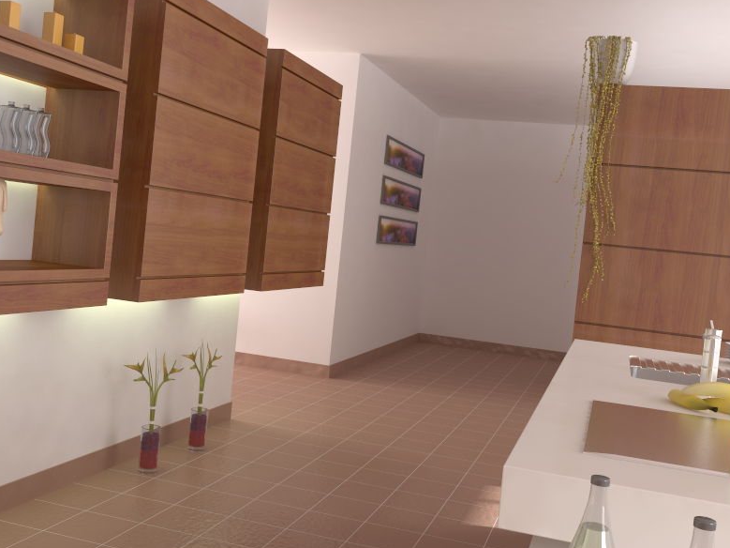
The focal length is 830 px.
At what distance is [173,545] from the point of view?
2.89 metres

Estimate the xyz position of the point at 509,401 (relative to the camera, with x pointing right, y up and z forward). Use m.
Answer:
(1.08, -0.95, 6.23)

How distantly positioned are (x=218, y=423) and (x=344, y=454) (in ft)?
2.66

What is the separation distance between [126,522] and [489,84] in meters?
5.09

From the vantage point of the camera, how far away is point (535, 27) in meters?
5.08

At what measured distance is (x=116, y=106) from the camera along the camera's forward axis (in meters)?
2.82

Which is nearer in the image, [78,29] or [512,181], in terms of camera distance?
[78,29]

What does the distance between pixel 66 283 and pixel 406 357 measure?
5.56 metres

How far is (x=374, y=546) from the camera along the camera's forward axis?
3065 mm

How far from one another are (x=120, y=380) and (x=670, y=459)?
2768 mm

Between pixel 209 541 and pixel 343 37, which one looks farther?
pixel 343 37

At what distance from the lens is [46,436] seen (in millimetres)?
3236

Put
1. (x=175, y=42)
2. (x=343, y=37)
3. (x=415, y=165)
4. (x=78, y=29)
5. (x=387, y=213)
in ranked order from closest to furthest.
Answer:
(x=78, y=29), (x=175, y=42), (x=343, y=37), (x=387, y=213), (x=415, y=165)

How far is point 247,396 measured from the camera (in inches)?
215

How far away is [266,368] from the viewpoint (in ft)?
21.5

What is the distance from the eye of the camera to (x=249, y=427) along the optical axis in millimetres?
4645

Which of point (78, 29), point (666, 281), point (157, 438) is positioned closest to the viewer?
point (78, 29)

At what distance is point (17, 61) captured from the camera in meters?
2.40

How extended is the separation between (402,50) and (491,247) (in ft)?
11.3

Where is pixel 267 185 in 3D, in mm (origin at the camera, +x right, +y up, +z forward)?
(-483, 439, 4109)

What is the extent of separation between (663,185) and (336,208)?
2.86 metres

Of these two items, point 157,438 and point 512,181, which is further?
point 512,181

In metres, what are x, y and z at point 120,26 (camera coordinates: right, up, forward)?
(-0.83, 0.84, 2.81)
